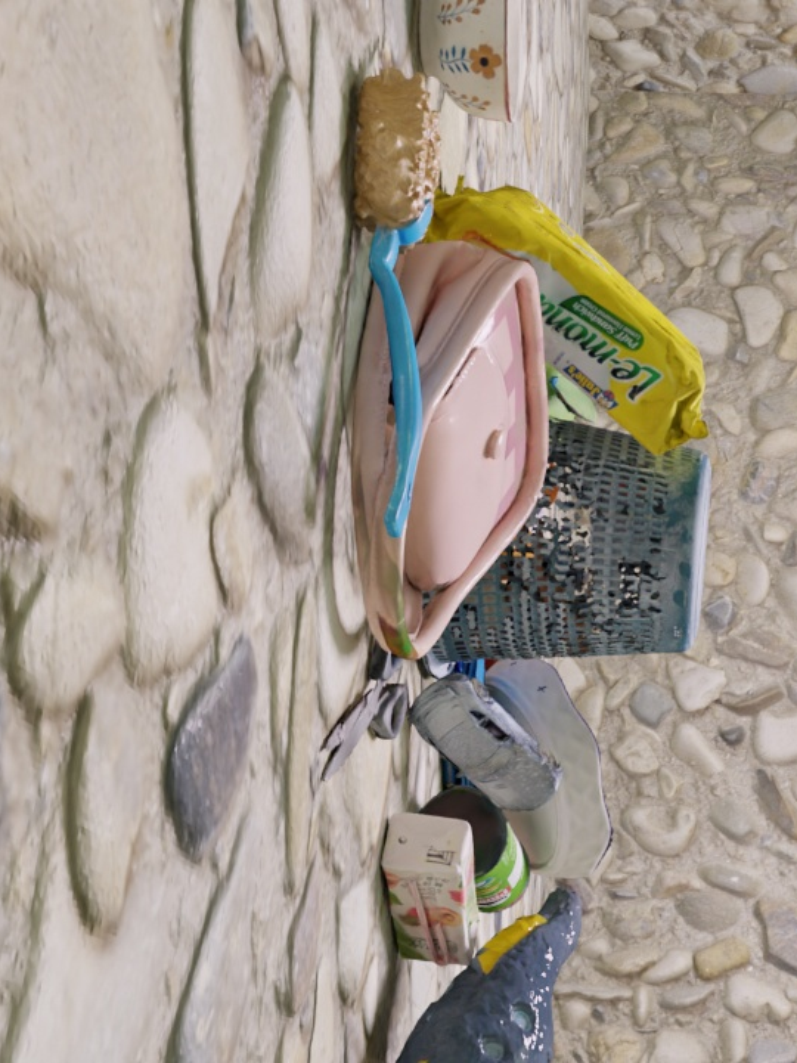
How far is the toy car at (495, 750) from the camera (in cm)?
93.9
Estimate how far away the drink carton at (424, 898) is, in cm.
89.0
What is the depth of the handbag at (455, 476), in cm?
77.5
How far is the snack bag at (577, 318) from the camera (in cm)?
96.5
